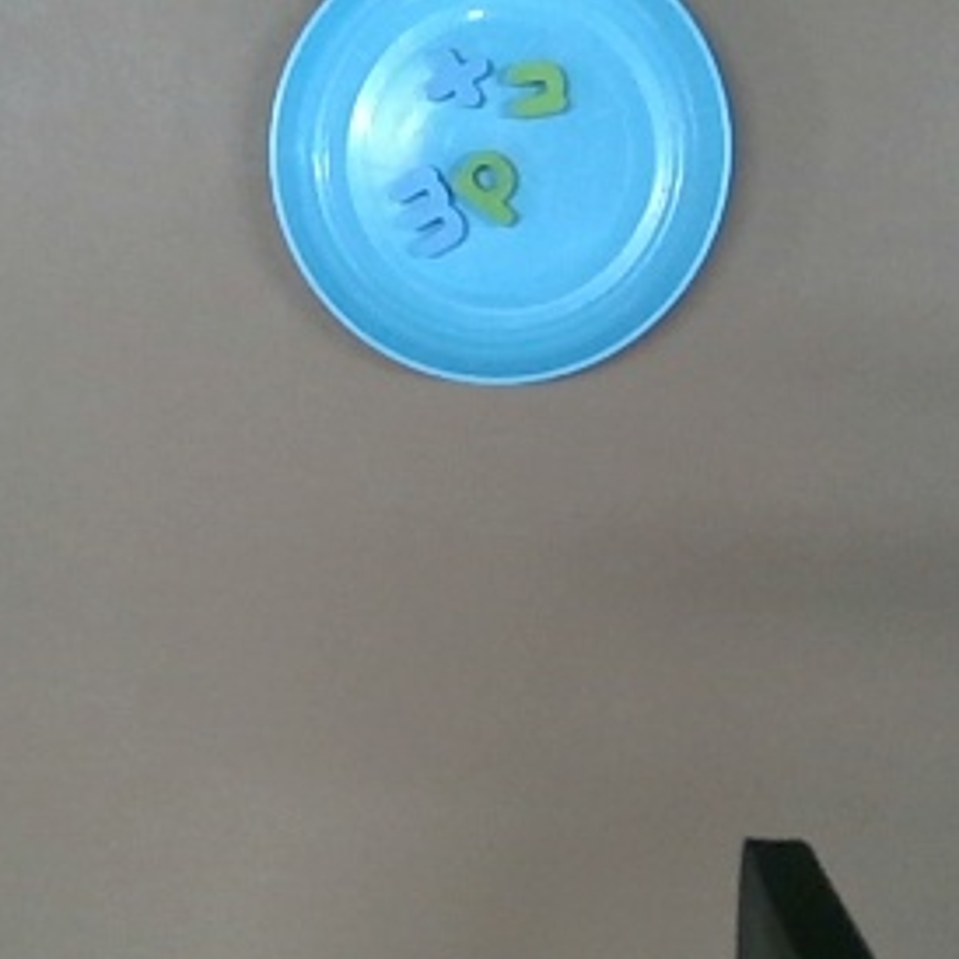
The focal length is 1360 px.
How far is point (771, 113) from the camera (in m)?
0.60
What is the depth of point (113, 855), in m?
0.68
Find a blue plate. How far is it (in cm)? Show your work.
Pixel: (502, 124)
Opposite edges: (271, 152), (729, 152)
Span in the image = 729 − 271 = 458 px
True span ≈ 19.8 cm
Depth = focal length × true span ÷ span in the image = 1360 × 19.8 ÷ 458 = 58.8 cm
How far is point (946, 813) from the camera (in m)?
0.65
